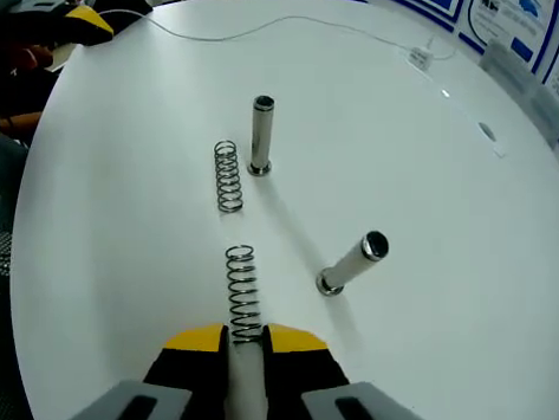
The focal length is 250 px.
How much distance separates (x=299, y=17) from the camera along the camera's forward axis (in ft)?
1.295

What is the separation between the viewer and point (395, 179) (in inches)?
7.43

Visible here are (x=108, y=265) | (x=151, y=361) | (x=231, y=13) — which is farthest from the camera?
(x=231, y=13)

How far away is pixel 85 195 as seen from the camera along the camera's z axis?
0.478 ft

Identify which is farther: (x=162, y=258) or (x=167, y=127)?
(x=167, y=127)

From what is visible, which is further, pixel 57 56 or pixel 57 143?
pixel 57 56

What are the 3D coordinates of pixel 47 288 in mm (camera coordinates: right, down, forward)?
(-152, 54, 106)

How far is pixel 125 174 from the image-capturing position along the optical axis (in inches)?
6.29

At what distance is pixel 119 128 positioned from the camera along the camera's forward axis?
18.4 centimetres

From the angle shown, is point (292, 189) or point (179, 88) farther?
point (179, 88)

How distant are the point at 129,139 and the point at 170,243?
0.109 m

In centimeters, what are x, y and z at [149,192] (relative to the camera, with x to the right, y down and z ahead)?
(-8.9, -1.2, 15.5)

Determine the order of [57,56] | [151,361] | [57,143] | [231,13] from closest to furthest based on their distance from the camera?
[151,361], [57,143], [231,13], [57,56]

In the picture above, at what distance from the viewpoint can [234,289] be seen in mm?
131

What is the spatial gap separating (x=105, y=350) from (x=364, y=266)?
0.142 m

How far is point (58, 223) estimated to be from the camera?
13.1 centimetres

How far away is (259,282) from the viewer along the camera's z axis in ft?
0.443

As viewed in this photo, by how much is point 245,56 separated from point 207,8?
0.306 m

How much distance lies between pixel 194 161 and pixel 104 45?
15.16 inches

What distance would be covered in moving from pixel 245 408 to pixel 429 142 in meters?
0.277

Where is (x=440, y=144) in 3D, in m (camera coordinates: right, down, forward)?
(0.179, -0.069, 0.227)

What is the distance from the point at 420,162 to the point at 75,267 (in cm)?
28.9

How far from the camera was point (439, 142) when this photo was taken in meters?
0.229
